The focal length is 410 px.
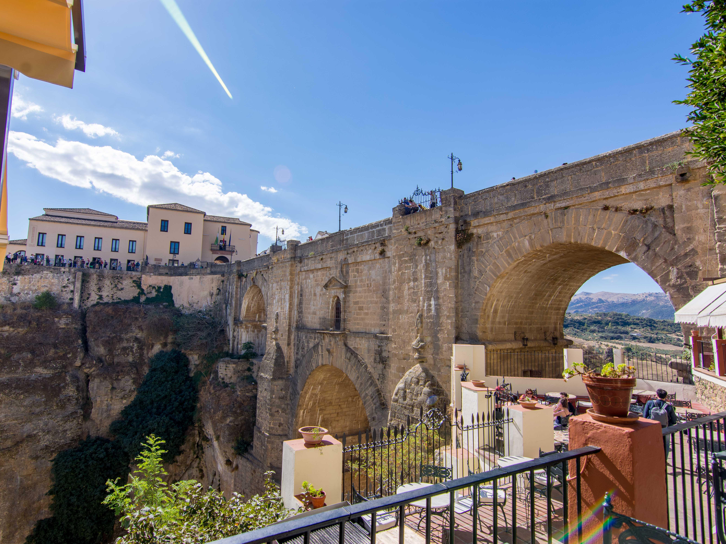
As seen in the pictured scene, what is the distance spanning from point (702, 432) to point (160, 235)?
34.2 m

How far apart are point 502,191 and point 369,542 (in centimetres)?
812

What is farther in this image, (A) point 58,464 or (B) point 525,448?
(A) point 58,464

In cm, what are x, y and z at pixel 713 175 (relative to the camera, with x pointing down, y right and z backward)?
(-142, 512, -614)

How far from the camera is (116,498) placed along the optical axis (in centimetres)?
821

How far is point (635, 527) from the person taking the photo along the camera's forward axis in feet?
7.14

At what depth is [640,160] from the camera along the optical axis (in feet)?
24.1

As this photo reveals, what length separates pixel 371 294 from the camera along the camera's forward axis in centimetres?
1315

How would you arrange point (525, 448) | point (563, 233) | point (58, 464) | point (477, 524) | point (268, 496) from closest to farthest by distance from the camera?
1. point (477, 524)
2. point (268, 496)
3. point (525, 448)
4. point (563, 233)
5. point (58, 464)

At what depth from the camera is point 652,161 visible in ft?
23.6

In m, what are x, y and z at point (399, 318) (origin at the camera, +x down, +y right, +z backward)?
(1.32, 1.04, -11.70)

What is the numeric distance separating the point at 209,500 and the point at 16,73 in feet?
17.2

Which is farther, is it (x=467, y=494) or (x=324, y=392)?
(x=324, y=392)

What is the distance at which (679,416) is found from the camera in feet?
25.6

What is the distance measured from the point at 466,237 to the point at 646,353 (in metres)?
15.7

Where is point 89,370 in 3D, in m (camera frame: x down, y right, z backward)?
(5.83, -16.31, -23.55)

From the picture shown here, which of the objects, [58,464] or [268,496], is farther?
[58,464]

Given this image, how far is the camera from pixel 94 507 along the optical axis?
1996 cm

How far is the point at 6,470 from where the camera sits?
19.7 m

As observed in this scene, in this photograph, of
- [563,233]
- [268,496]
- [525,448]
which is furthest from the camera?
[563,233]

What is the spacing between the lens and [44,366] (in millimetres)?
22570

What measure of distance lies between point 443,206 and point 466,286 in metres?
2.19

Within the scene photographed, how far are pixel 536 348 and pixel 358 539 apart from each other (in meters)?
8.98
